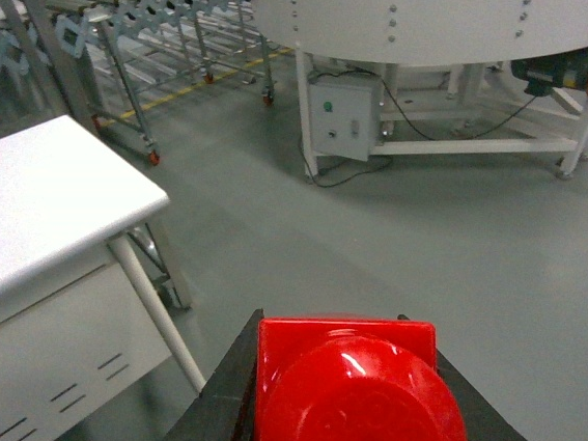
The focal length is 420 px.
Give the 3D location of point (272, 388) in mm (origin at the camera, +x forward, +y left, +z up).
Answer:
(72, 4, -30)

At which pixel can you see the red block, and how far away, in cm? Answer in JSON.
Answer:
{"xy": [352, 398], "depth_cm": 6.1}

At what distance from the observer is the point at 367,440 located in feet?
0.20

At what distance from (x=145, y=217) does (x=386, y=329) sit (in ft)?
2.02

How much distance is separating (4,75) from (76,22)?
0.36 m

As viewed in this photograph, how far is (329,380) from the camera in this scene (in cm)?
6.2

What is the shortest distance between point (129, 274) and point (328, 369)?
83.0cm

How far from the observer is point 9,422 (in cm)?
73.6

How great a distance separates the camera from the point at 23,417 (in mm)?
748

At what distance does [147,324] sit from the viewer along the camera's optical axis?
86.4 centimetres

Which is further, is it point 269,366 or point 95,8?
point 95,8

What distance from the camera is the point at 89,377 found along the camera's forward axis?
80.9cm

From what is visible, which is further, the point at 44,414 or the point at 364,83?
the point at 364,83

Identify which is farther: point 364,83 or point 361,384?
point 364,83

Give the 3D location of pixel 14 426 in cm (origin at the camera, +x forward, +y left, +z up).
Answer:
(74.2, 51.4, -37.9)

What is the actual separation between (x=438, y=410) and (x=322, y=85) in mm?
1715

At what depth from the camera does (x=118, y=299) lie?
0.81m

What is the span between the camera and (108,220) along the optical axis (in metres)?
0.61
